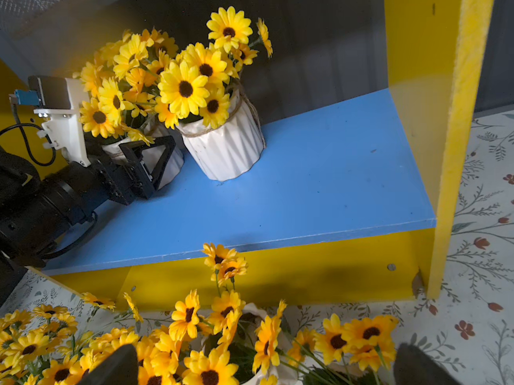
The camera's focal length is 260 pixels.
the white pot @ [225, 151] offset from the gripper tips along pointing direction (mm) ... 242
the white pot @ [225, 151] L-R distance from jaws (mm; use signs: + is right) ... -55
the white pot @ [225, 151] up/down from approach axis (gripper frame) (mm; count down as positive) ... -7
